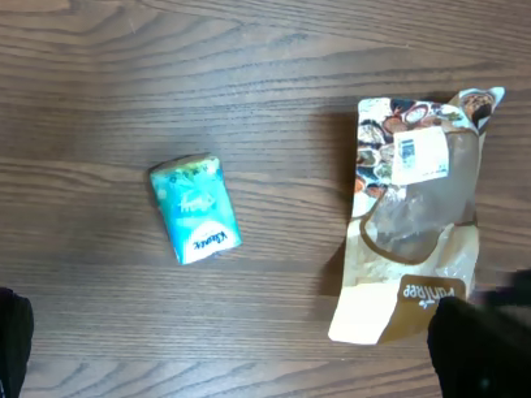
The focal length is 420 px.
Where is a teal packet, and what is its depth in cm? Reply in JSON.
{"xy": [189, 184], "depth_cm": 31.0}
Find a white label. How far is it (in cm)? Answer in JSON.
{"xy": [421, 152], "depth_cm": 32.6}
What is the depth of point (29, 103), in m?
0.313
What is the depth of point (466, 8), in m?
0.368
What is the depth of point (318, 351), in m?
0.376
